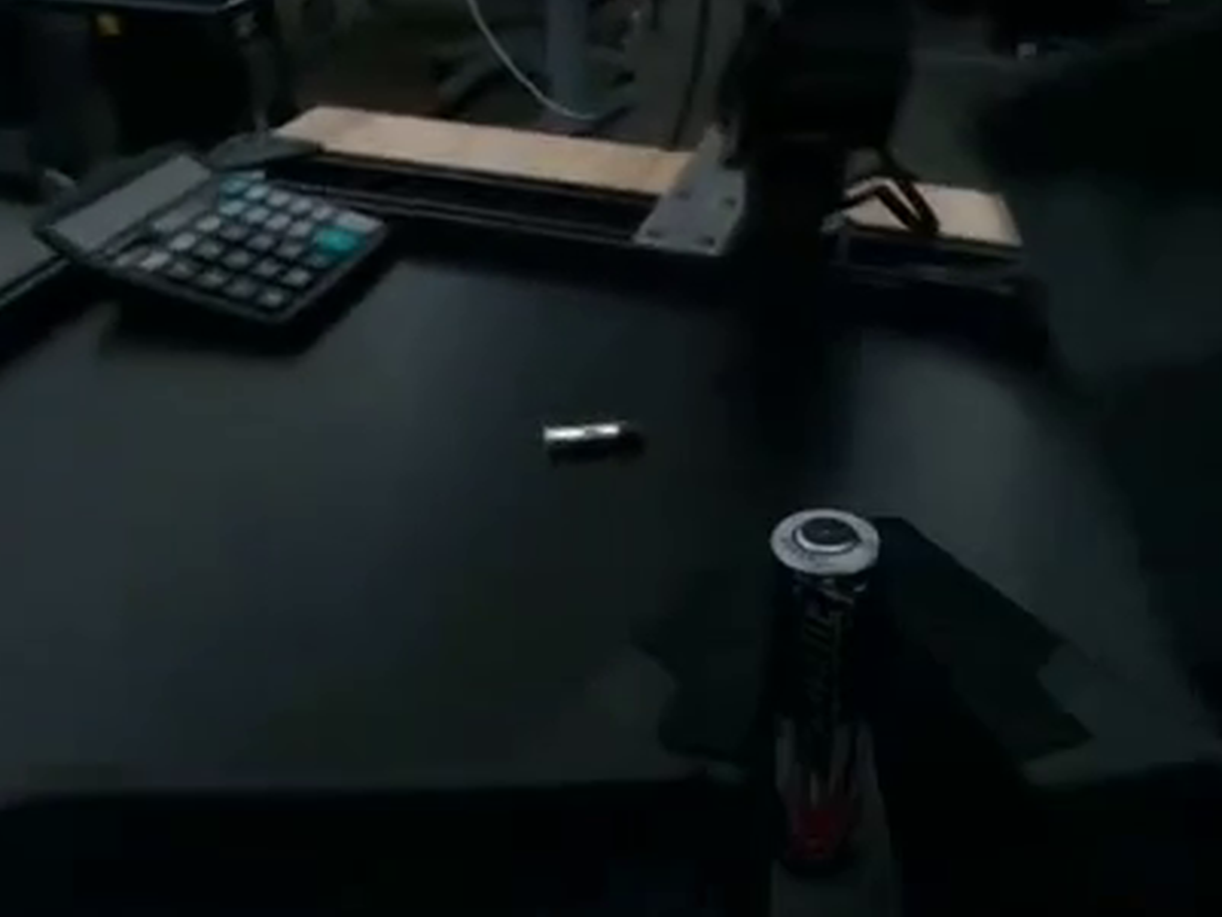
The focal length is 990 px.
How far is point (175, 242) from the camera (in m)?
0.532
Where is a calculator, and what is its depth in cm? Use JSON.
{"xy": [214, 242], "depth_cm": 53.7}
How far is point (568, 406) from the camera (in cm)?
47.1
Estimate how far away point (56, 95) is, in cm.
227.2
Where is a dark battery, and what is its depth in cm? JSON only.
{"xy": [824, 540], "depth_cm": 9.7}
